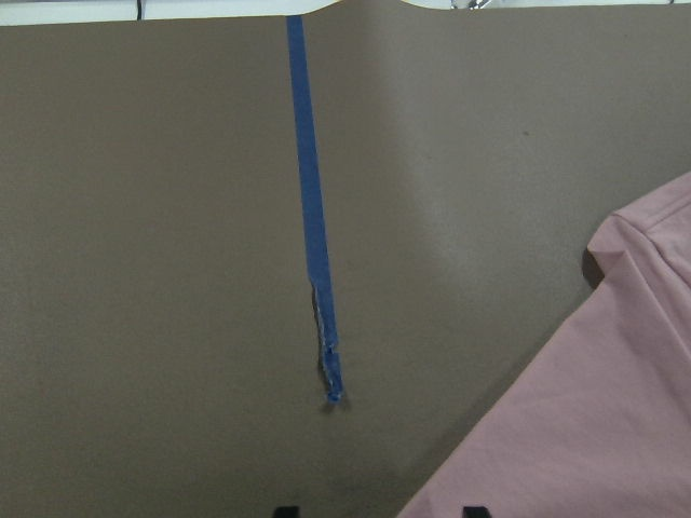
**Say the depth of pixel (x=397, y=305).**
21.9 cm

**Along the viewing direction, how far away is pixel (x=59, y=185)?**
24.8 cm

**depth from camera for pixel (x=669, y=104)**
29.4 cm

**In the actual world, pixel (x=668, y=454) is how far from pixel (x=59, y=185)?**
29.2 cm

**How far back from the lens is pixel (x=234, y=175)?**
25.4 cm

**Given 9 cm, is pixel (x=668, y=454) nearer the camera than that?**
no

